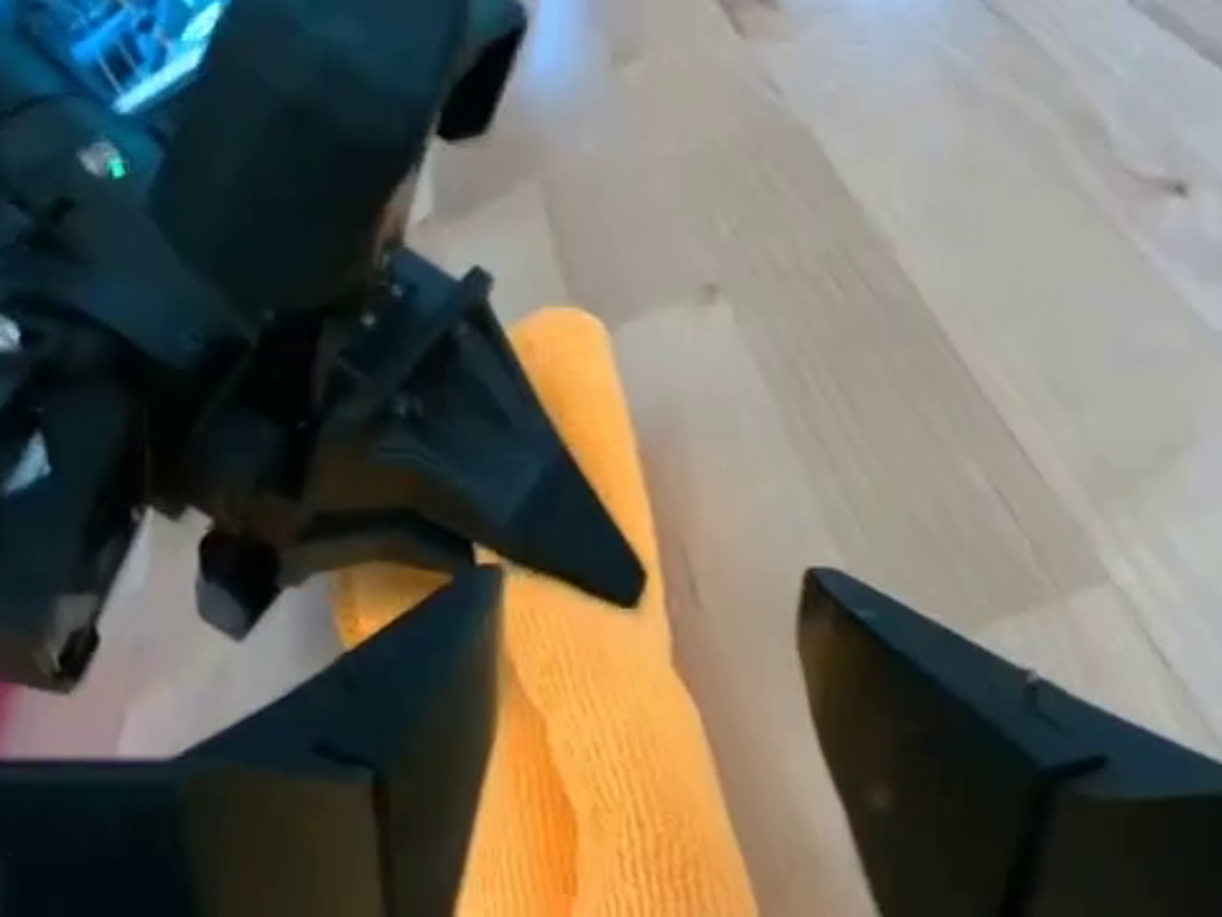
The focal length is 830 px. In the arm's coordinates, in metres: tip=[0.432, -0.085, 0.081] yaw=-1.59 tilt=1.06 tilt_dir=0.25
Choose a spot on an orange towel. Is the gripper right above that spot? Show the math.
Orange towel: at (604, 824)
Going straight down, the gripper lands at: (813, 781)
Error right in the picture ≈ -0.039 m
Error up in the picture ≈ -0.009 m
Picture right, in the arm's axes = (cos(yaw), sin(yaw)) = (cos(-1.59), sin(-1.59)) = (-0.019, -1.000)
Picture up, in the arm's axes = (-sin(yaw), cos(yaw)) = (1.000, -0.019)
Move = error right · picture right + error up · picture up = -0.039 · (-0.019, -1.000) + (-0.009) · (1.000, -0.019) = (-0.008, 0.039) m
New position = tip + move = (0.432, -0.085) + (-0.008, 0.039) = (0.424, -0.046) m
Distance to move = √((-0.008)² + 0.039²) = 0.040 m
Lined up (within 0.02 m)? 0.040 ≥ 0.02, so no
